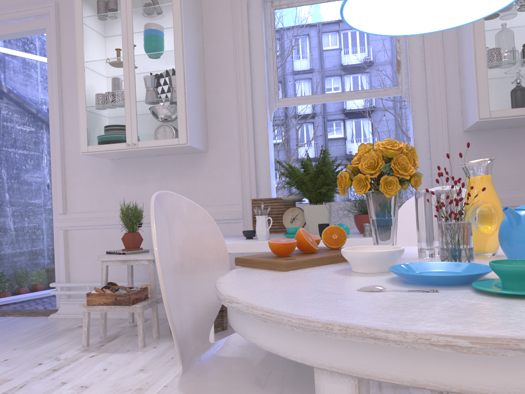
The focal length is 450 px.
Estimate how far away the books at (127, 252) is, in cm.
306.9
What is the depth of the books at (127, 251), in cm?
306.9
